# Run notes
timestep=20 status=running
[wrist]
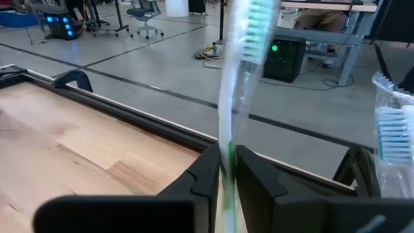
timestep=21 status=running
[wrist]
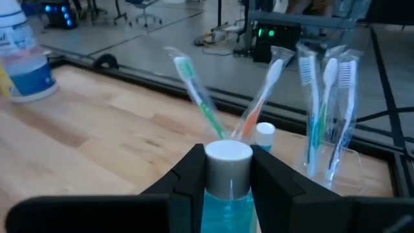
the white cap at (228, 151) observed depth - 0.09 m
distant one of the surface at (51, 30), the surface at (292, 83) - the surface at (51, 30)
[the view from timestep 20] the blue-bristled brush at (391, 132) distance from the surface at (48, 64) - 4.00 m
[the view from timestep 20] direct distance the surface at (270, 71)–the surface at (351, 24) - 0.95 m
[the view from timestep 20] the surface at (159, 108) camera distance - 2.10 m
